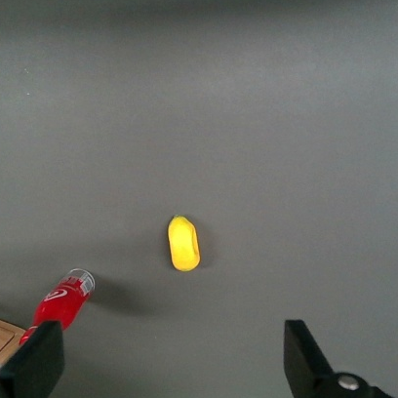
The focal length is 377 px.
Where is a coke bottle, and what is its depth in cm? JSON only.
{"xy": [61, 303], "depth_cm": 52.3}
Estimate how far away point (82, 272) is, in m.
0.623
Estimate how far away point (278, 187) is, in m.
0.593
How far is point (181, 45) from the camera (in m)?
0.554
